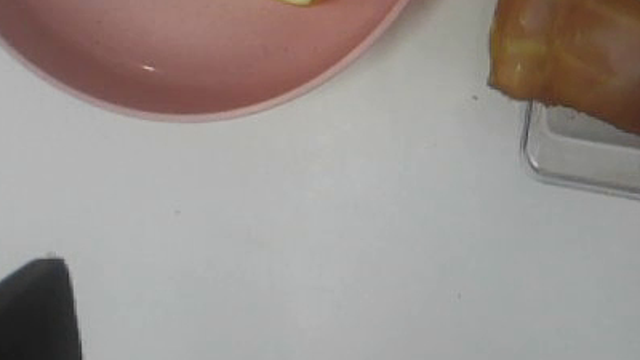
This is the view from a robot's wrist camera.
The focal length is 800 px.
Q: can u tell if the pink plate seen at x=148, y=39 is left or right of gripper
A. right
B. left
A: B
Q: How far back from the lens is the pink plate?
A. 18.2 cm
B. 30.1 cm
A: B
